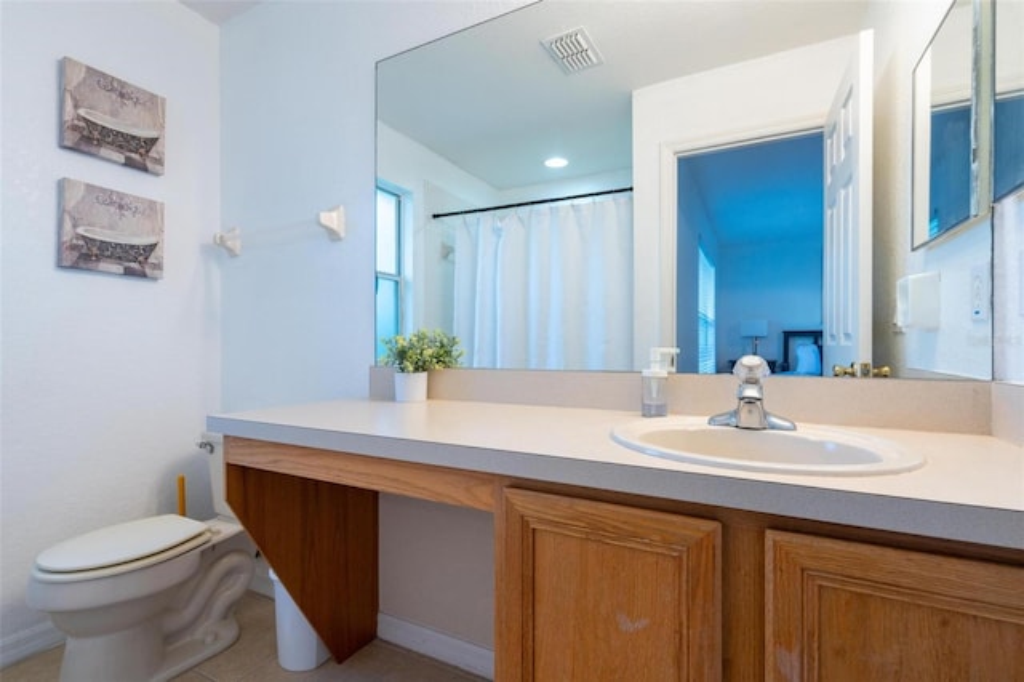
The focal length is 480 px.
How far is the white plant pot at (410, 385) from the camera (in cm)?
151.1
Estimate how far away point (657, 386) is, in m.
1.181
